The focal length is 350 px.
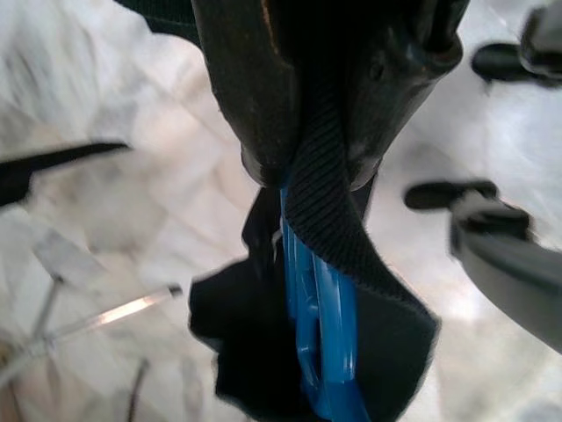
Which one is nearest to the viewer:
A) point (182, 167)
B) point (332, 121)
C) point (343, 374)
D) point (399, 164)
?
point (332, 121)

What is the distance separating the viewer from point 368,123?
64mm

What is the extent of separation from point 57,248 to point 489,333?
1.26 metres

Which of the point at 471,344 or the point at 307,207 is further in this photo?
the point at 471,344

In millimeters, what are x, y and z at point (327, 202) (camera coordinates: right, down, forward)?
(9, -3, 65)

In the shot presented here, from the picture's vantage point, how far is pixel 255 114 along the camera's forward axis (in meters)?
0.06

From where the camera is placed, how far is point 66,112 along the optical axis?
3.215 ft

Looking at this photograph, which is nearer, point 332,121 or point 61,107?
point 332,121

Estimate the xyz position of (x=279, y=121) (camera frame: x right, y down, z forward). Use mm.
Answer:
(0, -17, 62)

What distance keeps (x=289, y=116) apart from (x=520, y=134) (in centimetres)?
81.5

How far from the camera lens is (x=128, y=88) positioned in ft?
3.01

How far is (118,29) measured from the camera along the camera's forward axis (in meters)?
0.88

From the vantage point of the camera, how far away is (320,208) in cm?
6.4

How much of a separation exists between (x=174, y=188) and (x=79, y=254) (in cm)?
42.3

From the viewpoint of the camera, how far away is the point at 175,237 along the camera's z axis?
1006 millimetres

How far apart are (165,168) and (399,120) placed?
95.7 centimetres

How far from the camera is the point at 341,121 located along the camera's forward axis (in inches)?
2.54

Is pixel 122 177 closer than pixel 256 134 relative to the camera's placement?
No

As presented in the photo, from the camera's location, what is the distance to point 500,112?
0.70 m

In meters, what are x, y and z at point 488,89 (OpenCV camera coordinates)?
(0.415, -0.257, 0.692)

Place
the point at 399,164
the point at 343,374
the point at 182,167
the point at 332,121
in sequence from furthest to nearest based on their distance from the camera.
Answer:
the point at 182,167, the point at 399,164, the point at 343,374, the point at 332,121

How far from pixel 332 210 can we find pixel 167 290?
1.05 metres

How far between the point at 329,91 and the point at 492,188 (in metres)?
0.79
